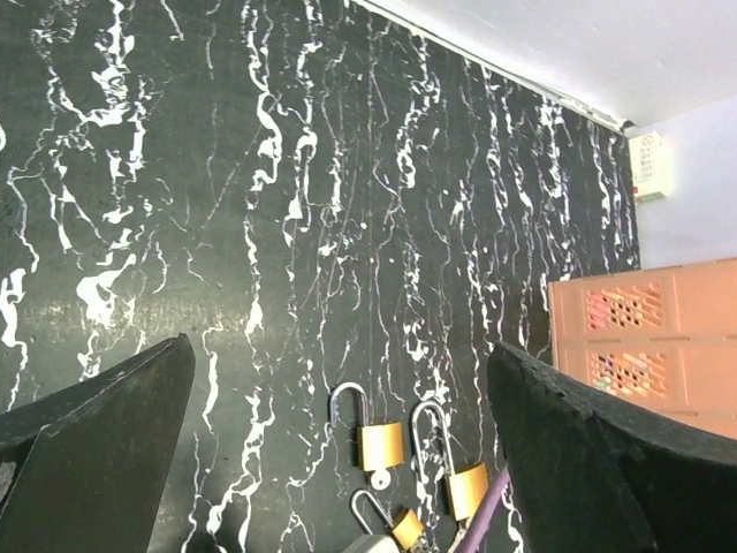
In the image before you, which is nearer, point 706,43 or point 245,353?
point 245,353

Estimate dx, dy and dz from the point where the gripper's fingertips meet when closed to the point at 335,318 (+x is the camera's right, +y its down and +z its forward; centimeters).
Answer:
(-2.2, 2.1, 32.9)

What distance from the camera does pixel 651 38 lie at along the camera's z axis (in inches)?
27.28

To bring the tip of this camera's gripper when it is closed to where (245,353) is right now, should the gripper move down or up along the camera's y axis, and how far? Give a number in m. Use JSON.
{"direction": "down", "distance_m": 0.046}

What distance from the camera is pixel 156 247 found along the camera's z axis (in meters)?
0.383

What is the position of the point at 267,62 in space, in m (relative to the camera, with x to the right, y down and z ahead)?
(-0.096, -0.204, 0.471)

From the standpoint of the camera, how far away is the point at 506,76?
0.713m

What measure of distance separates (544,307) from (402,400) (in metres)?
0.281

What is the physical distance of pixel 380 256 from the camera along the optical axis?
52.3 cm

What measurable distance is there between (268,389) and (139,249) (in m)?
0.157

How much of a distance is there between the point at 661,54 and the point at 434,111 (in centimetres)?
37.9

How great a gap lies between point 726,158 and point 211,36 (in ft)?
2.699

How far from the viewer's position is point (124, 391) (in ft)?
0.326

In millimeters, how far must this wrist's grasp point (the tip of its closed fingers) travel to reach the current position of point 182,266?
284

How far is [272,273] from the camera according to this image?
0.443m

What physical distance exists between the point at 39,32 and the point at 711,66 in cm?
86.4

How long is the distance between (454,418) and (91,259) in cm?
39.7

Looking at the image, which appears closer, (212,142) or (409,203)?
(212,142)

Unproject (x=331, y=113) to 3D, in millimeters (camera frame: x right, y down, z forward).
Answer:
(-39, -167, 510)

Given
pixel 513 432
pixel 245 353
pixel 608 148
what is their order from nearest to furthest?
pixel 513 432
pixel 245 353
pixel 608 148

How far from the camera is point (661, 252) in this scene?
893 millimetres

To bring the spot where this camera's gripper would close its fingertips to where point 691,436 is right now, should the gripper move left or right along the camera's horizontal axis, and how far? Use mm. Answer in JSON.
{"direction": "right", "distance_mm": 59}

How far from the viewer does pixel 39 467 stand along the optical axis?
7.2 cm

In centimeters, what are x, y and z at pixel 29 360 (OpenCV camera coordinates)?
(-22.8, 5.6, 32.1)

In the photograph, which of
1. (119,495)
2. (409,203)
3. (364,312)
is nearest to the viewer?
(119,495)

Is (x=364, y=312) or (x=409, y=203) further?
(x=409, y=203)

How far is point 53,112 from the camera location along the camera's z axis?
1.152ft
